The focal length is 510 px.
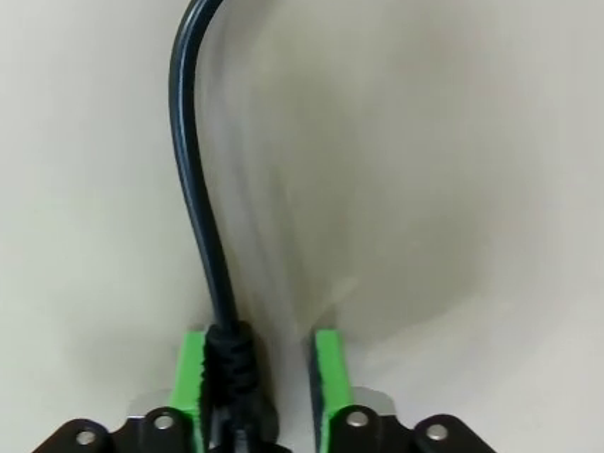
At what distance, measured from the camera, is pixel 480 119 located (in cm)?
13.4

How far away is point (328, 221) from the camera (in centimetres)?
14.4

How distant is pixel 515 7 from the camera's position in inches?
4.85

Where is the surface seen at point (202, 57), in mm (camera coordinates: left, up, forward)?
(25, 44, 126)

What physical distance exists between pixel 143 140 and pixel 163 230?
0.027m

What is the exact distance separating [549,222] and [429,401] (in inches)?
2.84

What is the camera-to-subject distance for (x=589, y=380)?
0.168 metres

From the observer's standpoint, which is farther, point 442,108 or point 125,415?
point 125,415

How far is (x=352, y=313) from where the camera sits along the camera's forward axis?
0.507ft

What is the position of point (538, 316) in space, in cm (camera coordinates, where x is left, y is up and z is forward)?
(-7.9, -3.0, 15.7)

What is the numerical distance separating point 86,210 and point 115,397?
0.228ft

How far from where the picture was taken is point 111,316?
153mm

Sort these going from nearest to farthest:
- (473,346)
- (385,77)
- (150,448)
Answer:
(150,448) → (385,77) → (473,346)

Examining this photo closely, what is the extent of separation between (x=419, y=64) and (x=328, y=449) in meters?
0.096

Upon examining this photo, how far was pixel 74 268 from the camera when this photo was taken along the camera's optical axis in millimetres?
147

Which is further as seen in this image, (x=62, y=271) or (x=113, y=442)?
(x=62, y=271)

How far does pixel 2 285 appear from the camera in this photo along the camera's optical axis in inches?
5.84

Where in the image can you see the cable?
(186, 152)
